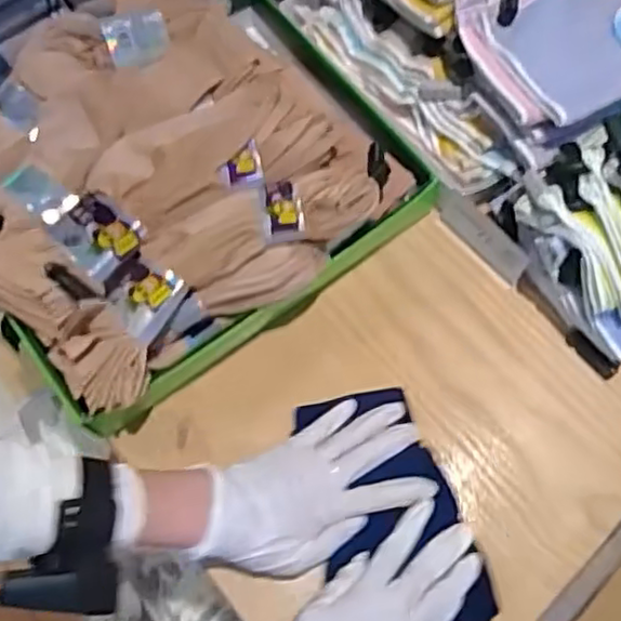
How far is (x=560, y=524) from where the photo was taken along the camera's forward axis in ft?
1.792

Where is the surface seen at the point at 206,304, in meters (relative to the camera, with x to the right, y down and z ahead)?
(-0.076, -0.004, 0.541)

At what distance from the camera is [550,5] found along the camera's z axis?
59.6 cm

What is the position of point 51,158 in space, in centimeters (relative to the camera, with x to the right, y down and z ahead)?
(-20.6, -12.2, 58.9)

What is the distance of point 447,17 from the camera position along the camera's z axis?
590mm

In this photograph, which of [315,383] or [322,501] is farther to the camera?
[315,383]

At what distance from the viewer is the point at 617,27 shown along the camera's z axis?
0.566 m

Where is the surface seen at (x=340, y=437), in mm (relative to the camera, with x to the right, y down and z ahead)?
(25, 98, 548)

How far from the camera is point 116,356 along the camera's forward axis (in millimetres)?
507

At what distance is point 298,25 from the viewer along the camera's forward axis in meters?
0.704

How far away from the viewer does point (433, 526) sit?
0.527m

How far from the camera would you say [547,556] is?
53.7cm

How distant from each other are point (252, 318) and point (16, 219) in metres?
0.199

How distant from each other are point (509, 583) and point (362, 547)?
11.5 centimetres

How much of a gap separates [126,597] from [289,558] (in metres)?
1.000

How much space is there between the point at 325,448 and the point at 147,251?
19.9 cm

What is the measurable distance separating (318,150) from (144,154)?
13.4cm

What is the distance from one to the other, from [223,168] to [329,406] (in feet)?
0.664

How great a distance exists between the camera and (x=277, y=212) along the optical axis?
52.9cm

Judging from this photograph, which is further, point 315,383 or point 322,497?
point 315,383

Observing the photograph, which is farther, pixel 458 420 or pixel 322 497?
pixel 458 420
